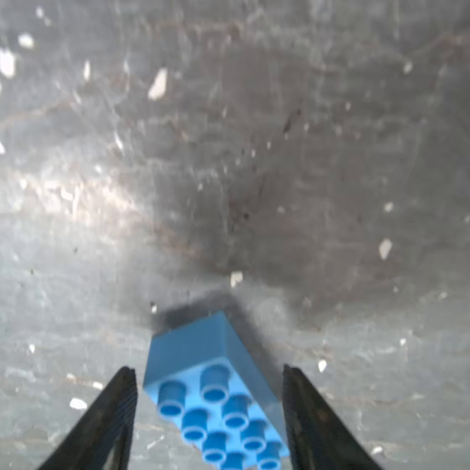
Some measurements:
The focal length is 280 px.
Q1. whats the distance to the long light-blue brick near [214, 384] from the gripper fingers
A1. About 6 millimeters straight-line.

